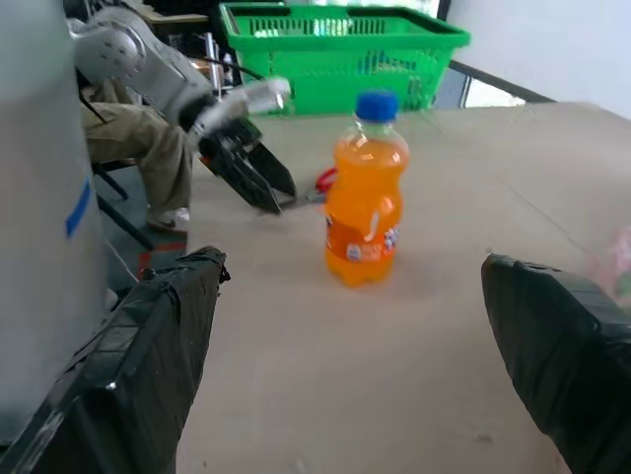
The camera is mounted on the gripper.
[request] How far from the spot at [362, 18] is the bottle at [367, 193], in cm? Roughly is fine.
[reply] 67 centimeters.
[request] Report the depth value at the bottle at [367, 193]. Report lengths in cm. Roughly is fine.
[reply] 29 centimeters.
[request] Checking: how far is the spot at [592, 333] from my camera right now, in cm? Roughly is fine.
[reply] 6 centimeters.
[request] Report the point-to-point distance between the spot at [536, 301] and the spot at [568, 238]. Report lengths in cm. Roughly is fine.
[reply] 38 centimeters.
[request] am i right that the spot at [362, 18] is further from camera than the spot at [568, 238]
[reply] Yes.
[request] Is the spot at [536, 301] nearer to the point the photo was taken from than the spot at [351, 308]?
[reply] Yes.
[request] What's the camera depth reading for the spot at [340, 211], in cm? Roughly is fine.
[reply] 31 centimeters.
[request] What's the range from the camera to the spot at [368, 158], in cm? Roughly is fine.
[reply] 28 centimeters.
